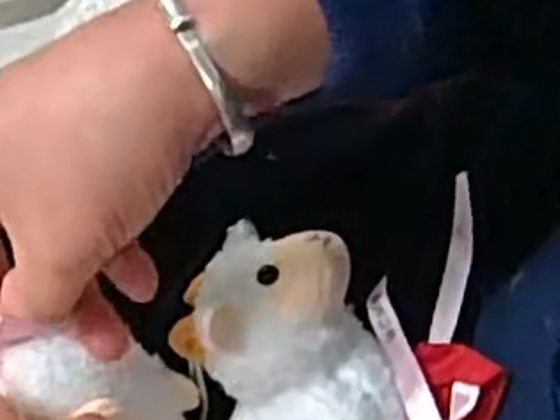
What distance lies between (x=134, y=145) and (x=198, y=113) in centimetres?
2.1

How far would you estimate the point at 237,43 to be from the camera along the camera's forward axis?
1.071 feet

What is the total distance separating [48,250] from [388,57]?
0.116 m

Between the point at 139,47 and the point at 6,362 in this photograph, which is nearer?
the point at 139,47

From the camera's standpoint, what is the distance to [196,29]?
12.82 inches

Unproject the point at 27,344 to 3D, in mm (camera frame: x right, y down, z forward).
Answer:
(-86, 46, 393)

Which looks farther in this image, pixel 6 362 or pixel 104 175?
pixel 6 362

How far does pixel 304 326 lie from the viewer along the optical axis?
403mm

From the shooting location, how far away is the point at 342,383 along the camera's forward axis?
40.9 centimetres

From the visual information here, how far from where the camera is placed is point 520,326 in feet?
1.381

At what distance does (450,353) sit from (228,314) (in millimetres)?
85

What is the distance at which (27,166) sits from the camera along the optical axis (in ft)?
1.090

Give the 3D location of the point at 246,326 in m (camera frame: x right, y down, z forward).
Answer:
(-0.012, 0.040, 0.398)

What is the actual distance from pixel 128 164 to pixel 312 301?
0.103m

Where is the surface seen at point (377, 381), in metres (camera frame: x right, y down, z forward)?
(0.035, 0.061, 0.411)

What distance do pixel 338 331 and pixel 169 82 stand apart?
126 millimetres

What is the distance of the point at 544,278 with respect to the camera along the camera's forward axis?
1.379 ft

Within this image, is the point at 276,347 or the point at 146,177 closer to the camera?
the point at 146,177

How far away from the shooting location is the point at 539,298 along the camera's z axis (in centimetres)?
41.8

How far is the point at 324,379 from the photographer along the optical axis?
407 mm

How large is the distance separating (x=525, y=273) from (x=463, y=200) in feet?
0.118
